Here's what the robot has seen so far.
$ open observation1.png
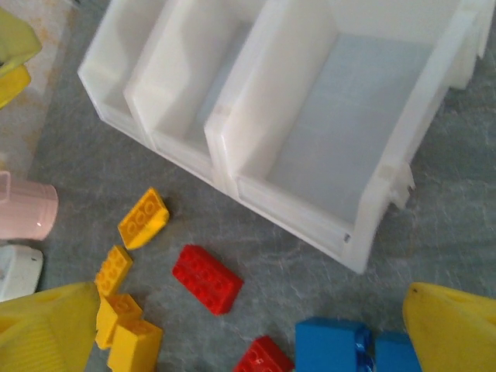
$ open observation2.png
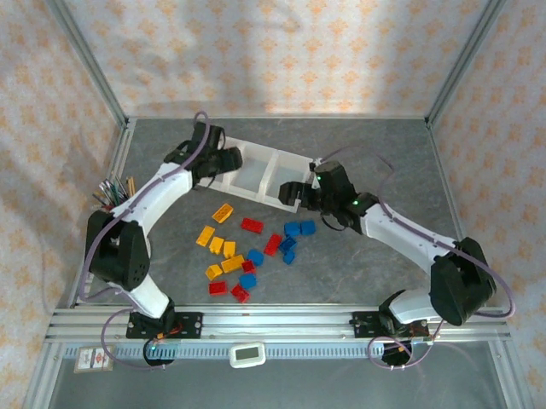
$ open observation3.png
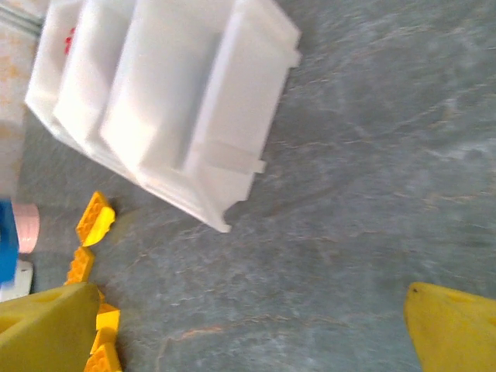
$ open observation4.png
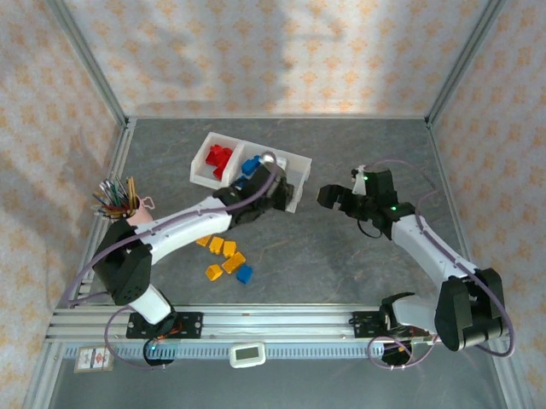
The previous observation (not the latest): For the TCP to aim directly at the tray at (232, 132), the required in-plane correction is 0.5 in to the left and 0.5 in up.
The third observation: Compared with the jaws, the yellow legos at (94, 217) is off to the left.
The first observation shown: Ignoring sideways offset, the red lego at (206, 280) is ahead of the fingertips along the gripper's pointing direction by 5.0 in.
